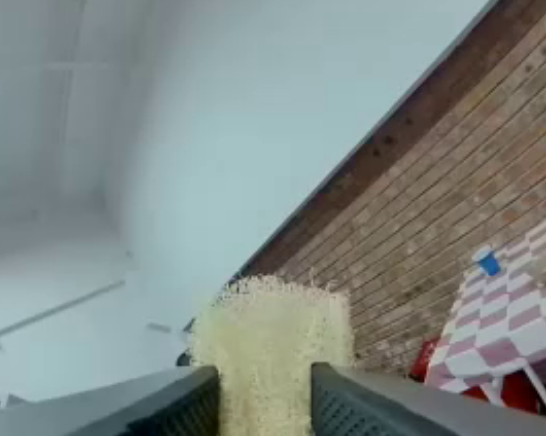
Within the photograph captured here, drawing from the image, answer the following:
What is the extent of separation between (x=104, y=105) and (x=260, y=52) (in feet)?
5.77

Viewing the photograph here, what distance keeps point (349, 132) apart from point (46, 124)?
2503mm

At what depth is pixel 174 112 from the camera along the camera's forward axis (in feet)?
6.66

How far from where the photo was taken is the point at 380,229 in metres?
1.47

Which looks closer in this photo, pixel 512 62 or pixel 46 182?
pixel 512 62

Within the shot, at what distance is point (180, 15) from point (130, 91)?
0.88 meters

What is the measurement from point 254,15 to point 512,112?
1235mm

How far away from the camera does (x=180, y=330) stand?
295.3 cm

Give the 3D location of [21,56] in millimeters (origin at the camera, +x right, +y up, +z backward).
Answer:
(-1768, 1152, -1684)

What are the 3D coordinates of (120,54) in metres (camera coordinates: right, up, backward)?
(-1.194, 1.298, -2.137)

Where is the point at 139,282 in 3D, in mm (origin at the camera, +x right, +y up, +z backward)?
(-1411, -691, -3099)

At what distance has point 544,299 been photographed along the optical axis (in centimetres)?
61.0

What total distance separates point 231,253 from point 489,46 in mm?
1761

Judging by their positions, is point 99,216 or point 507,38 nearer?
point 507,38

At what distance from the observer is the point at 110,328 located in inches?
106.67

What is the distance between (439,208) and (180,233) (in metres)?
1.85

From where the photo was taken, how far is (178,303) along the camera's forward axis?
9.167ft

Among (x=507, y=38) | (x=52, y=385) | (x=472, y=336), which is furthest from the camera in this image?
(x=52, y=385)

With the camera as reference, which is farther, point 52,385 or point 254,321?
point 52,385

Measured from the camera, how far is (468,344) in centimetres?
71.5

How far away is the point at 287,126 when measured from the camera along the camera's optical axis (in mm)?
1473

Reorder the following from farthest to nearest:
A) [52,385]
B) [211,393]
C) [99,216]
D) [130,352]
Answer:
1. [99,216]
2. [130,352]
3. [52,385]
4. [211,393]

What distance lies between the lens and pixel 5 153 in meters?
2.20
